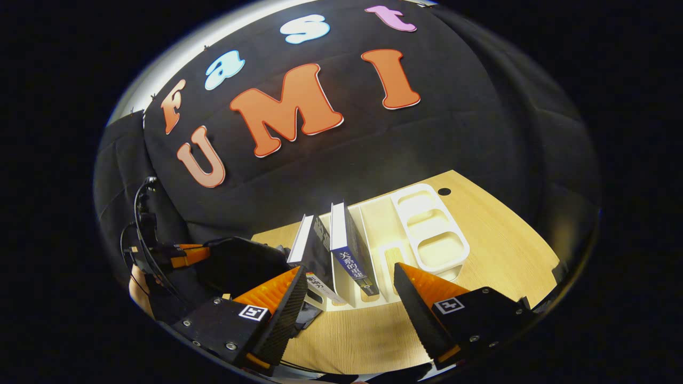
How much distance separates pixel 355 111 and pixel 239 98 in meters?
0.431

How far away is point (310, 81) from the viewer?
1.459ft

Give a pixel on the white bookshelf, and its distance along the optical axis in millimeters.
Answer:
[432,229], 303 millimeters

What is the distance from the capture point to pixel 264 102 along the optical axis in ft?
1.532

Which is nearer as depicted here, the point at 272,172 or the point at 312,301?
the point at 312,301

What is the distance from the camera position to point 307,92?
46.8 centimetres

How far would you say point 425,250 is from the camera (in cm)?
28.1

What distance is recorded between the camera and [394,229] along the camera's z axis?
0.454 meters

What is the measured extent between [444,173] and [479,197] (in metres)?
0.241

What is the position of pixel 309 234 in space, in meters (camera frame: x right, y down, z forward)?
(-0.063, 0.084, 0.319)

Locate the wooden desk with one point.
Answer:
(507, 245)

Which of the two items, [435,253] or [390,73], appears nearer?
[435,253]

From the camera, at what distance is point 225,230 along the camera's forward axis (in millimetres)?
809

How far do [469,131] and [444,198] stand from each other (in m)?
0.391

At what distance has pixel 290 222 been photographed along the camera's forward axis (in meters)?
0.799

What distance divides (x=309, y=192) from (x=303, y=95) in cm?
43.5

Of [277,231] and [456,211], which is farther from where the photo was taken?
[277,231]

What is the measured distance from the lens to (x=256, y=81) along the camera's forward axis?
0.416 metres

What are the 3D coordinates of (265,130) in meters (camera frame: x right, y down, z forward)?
(-0.276, -0.269, 0.525)
